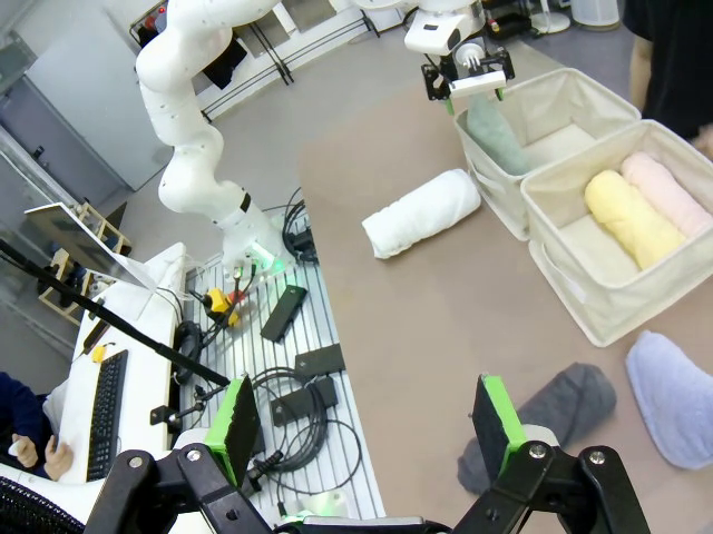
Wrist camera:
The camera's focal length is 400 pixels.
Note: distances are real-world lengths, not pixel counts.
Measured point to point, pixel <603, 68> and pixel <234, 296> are 262.9 cm apart.
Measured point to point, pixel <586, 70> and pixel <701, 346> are 247.7 cm apart.
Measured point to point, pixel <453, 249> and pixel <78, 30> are 431.9 cm apart.
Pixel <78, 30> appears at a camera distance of 275.8 cm.
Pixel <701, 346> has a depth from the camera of 40.6 cm.
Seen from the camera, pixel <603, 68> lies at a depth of 206.4 cm.
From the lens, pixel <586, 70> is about 211.9 cm away.
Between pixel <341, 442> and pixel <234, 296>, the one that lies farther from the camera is pixel <234, 296>.
